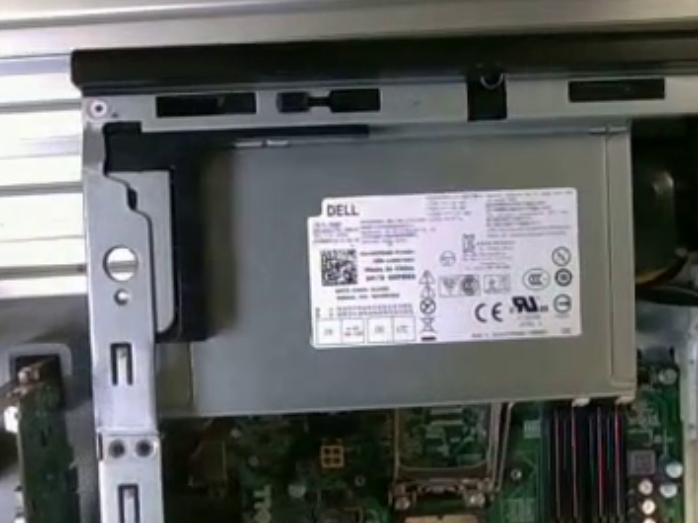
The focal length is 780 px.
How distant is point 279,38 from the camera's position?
1.247 feet

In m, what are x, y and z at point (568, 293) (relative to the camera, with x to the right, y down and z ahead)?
(0.063, 0.009, 0.232)

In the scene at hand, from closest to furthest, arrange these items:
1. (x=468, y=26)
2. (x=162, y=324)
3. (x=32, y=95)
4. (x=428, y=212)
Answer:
(x=162, y=324)
(x=428, y=212)
(x=32, y=95)
(x=468, y=26)

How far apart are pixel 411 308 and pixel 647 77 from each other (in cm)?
9.0

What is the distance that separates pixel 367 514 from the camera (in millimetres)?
364

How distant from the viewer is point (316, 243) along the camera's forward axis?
223mm

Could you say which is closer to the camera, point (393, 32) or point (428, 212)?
point (428, 212)

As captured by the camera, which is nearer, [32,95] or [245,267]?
[245,267]

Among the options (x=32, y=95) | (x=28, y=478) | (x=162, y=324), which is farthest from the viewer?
(x=32, y=95)

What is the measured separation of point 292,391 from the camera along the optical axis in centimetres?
22.1

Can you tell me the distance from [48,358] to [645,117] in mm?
243

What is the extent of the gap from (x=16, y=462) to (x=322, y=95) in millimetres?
248

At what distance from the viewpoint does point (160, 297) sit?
0.20m

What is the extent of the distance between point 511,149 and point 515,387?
0.07m

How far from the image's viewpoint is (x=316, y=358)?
0.22 metres

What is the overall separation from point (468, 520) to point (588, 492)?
0.189 ft

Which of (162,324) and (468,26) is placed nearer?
(162,324)

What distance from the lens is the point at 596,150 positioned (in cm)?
23.5

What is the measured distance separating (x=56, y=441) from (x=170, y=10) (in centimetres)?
20.8

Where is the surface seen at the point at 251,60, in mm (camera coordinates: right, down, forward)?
(-27, -54, 212)

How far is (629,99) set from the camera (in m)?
0.23

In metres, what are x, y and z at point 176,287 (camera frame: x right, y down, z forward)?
(-0.046, 0.007, 0.205)

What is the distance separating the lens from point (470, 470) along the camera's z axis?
0.36m
